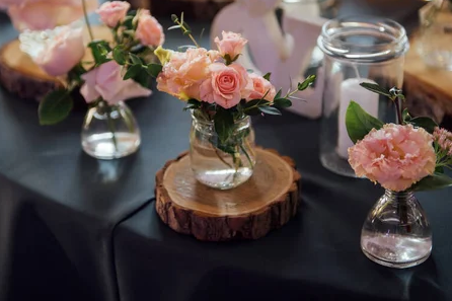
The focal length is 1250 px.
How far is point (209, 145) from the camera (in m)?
1.236
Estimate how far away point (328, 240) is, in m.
1.215
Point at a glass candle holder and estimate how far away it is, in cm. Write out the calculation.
Position in the image: (353, 69)
Endpoints: (330, 170), (375, 18)
Size in pixels = sqrt((375 - 330)^2 + (170 - 18)^2) = 159 px
True size ≈ 17.0 cm
Distance from the camera = focal length * true size / size in pixels = 1250 * 17.0 / 159 = 133.6 cm
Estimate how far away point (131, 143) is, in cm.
138.6
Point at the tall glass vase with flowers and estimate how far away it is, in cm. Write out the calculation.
Position in the image: (402, 176)
Endpoints: (398, 89), (404, 266)
Size in pixels = sqrt((404 - 398)^2 + (266 - 89)^2) = 177 px
True size ≈ 15.9 cm
Distance from the camera = focal length * true size / size in pixels = 1250 * 15.9 / 177 = 112.3 cm
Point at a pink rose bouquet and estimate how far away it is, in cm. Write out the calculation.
Position in the image: (220, 86)
Endpoints: (157, 50), (279, 113)
Size in pixels = sqrt((279 - 157)^2 + (113 - 50)^2) = 137 px
True size ≈ 12.9 cm
Distance from the camera = focal length * true size / size in pixels = 1250 * 12.9 / 137 = 117.7 cm
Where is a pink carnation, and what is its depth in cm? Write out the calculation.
Position in the image: (394, 156)
Endpoints: (348, 159), (435, 153)
Size in pixels = sqrt((435 - 348)^2 + (159 - 153)^2) = 87 px
True size ≈ 7.7 cm
Distance from the camera = focal length * true size / size in pixels = 1250 * 7.7 / 87 = 110.6 cm
